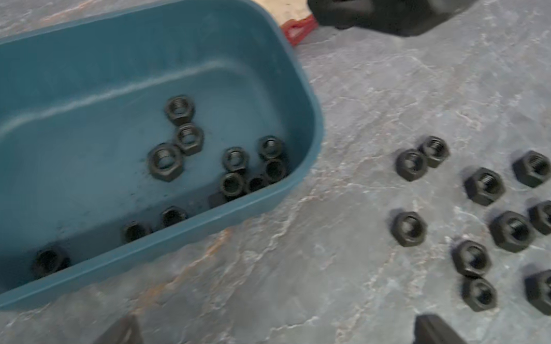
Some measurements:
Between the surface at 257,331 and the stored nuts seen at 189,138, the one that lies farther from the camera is the stored nuts seen at 189,138.
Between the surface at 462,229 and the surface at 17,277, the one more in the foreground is the surface at 17,277.
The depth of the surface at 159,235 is 0.18 m.
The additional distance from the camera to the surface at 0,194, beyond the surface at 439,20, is 0.16 m.
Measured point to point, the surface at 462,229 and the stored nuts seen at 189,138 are 0.22 m apart.
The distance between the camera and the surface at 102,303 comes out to 0.23 m.
